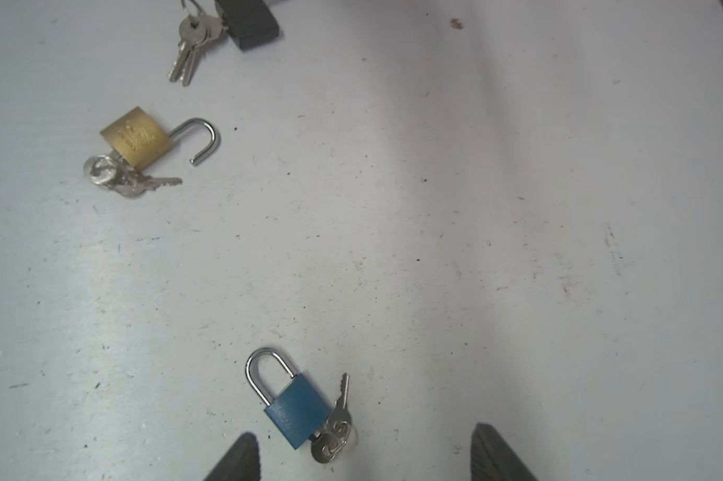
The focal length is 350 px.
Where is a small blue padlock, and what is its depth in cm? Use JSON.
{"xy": [298, 411], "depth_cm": 17.7}
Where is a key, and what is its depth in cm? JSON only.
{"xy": [190, 29], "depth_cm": 21.9}
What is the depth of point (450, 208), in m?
0.24
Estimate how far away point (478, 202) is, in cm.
25.0
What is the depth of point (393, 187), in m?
0.23
